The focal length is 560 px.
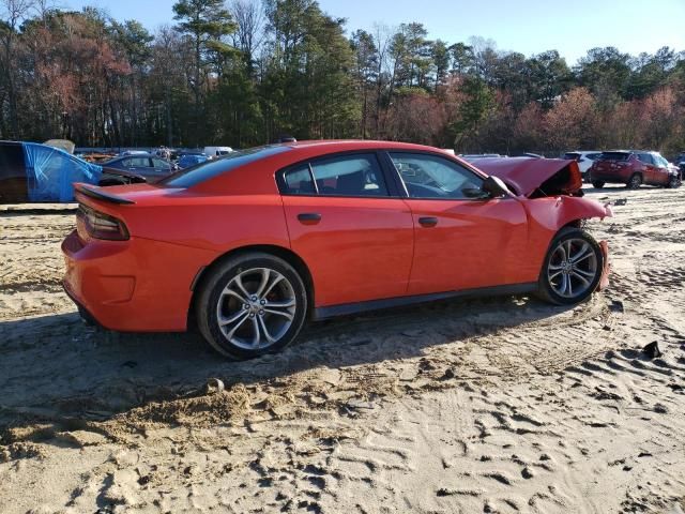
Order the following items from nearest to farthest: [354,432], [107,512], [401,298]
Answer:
[107,512], [354,432], [401,298]

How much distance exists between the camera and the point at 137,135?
2766 inches

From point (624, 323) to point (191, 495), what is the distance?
3.81m

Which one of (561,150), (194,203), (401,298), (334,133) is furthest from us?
(334,133)

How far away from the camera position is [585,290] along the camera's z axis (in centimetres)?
523

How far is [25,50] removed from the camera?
180 feet

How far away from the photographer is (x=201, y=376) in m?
3.55

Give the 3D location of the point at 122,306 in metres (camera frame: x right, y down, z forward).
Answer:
(-1.36, 0.31, 3.44)

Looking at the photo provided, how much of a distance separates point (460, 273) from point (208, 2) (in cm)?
6886

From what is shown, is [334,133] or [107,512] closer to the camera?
[107,512]

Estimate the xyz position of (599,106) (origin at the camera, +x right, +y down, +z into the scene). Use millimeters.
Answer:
(26493, -15477, 57312)

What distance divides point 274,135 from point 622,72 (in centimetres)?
4480

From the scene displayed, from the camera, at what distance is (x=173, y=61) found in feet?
220

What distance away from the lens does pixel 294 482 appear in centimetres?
248

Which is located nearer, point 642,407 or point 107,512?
point 107,512

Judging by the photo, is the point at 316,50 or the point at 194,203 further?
the point at 316,50

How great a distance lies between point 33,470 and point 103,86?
6923 centimetres

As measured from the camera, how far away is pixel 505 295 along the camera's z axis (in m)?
4.98

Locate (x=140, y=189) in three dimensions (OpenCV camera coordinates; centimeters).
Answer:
(-144, -48, 396)

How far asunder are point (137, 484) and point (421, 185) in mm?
2915

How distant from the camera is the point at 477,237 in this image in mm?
4473

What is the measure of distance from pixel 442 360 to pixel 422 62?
73952 millimetres

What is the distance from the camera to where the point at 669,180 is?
2269 centimetres
